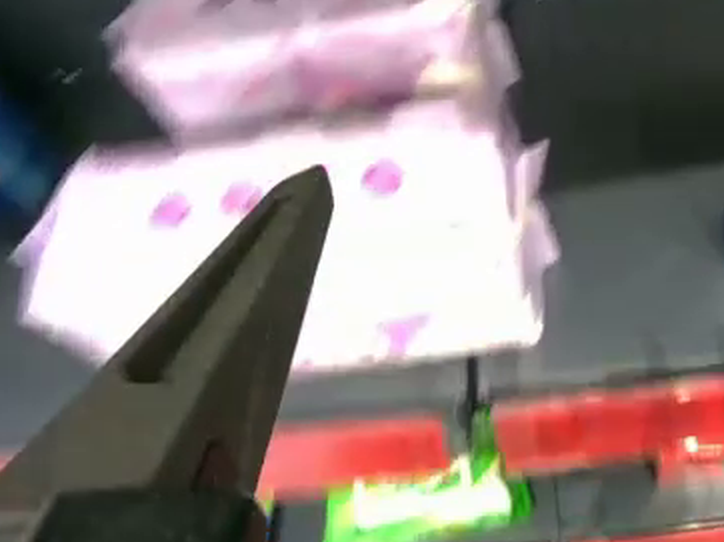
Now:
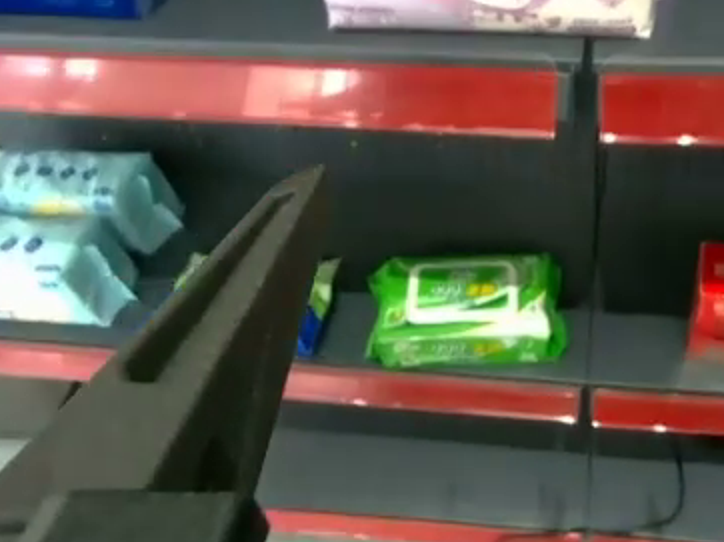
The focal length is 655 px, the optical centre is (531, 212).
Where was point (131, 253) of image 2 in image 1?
hidden
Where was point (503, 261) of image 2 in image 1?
hidden
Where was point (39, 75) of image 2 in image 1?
out of view
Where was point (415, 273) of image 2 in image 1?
hidden
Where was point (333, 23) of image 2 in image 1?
hidden
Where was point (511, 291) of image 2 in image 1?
[461, 463]
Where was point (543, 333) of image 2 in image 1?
[503, 509]
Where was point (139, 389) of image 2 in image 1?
on the gripper
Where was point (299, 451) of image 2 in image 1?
out of view
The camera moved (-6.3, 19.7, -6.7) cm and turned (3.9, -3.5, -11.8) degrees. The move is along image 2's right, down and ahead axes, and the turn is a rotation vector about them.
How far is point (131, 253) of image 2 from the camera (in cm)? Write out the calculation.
In image 1: hidden, so can't triangulate
Depth ~ 83.9 cm
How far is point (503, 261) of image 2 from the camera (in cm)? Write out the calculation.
In image 1: hidden, so can't triangulate
Depth ~ 74.9 cm
